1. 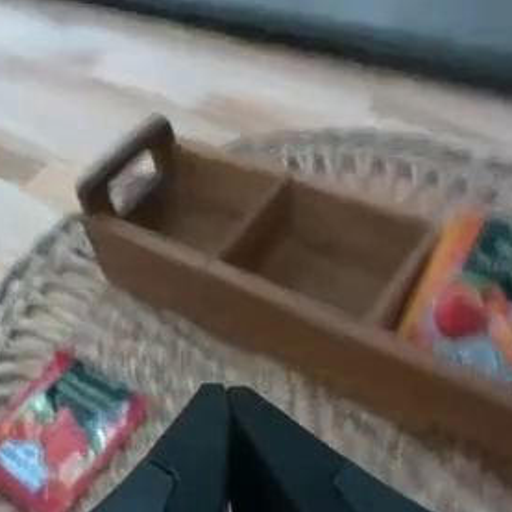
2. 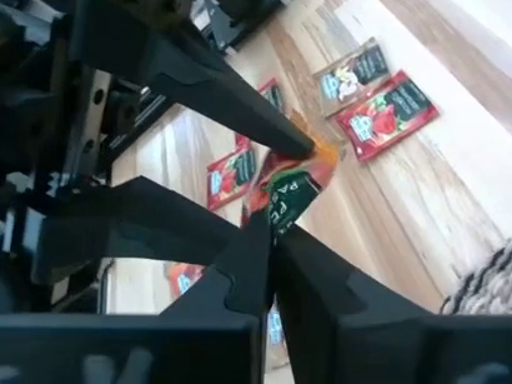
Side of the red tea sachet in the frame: right.
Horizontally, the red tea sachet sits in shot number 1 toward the left.
